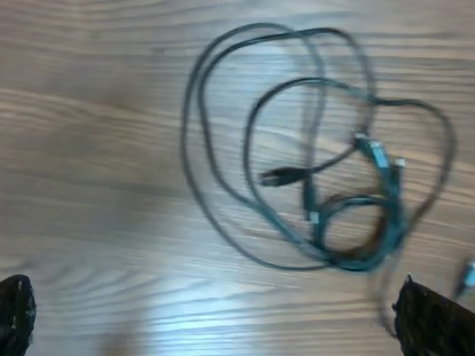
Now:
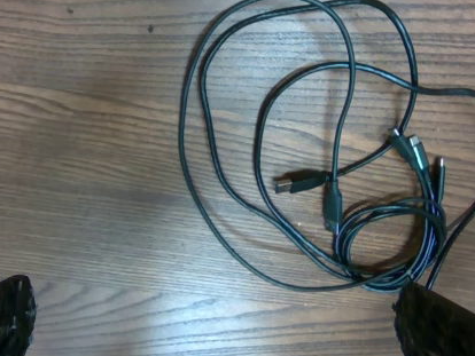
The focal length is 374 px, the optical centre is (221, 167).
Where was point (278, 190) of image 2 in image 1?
[264, 185]
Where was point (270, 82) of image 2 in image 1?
[257, 95]
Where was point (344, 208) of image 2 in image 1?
[321, 201]
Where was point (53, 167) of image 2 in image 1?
[76, 164]
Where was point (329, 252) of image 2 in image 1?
[310, 239]
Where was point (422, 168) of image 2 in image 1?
[385, 167]
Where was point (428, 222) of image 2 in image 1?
[390, 214]
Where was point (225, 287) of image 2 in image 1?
[219, 270]
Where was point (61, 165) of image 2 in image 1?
[82, 162]
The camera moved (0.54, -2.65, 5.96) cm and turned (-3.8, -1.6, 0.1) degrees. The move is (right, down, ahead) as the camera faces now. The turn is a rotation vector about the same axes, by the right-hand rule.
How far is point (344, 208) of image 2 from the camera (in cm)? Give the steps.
In image 1: (321, 201)
Lens distortion: small
Corrected for the turn = (321, 201) rotated by (3.8, 1.6, -0.1) degrees = (332, 176)
Shift in y = 176 − 208 = -32 px
Pixels from centre = 176 − 167 = 9 px
Depth = (focal length × move down − pixels from centre × move ahead) / shift = (374 × (-2.65) − 9 × 5.96) / (-32) = (-991.1 − 53.64) / (-32) = -1044.74 / (-32) = 32.6 cm
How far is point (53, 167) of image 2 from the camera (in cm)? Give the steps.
In image 1: (76, 164)
Lens distortion: small
Corrected for the turn = (76, 164) rotated by (3.8, 1.6, -0.1) degrees = (87, 140)
Shift in x = 87 − 53 = 34 px
Pixels from centre = 87 − 221 = -134 px
Depth = (focal length × move right − pixels from centre × move ahead) / shift = (374 × 0.54 − (-134) × 5.96) / 34 = (201.96 − (-798.64)) / 34 = 1000.6 / 34 = 29.4 cm
